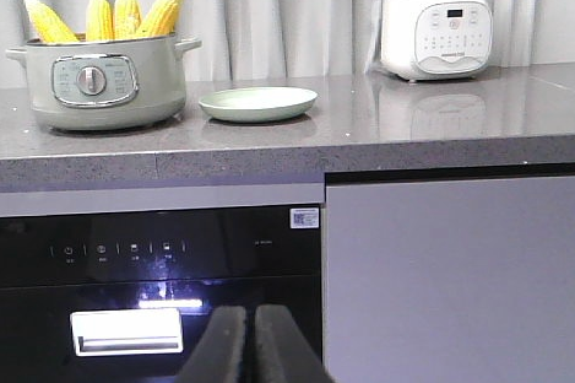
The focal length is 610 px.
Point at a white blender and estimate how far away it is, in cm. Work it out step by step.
Pixel: (437, 31)
Edges: (383, 1), (492, 1)
Span in pixels = 492 − 383 = 109 px
Actual span ≈ 20.9 cm
Distance = focal length × actual span / span in pixels = 610 × 20.9 / 109 = 117.0 cm
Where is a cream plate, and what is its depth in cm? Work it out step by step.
Pixel: (283, 107)
Edges: (200, 104), (312, 104)
Span in pixels = 312 − 200 = 112 px
Actual span ≈ 17.6 cm
Distance = focal length × actual span / span in pixels = 610 × 17.6 / 112 = 95.9 cm
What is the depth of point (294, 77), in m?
1.41
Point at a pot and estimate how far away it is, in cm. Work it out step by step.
Pixel: (103, 84)
Edges: (29, 86), (184, 79)
Span in pixels = √((184 − 29)² + (86 − 79)²) = 155 px
Actual span ≈ 23.4 cm
Distance = focal length × actual span / span in pixels = 610 × 23.4 / 155 = 92.1 cm
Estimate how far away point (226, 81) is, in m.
1.40
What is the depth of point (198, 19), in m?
1.38
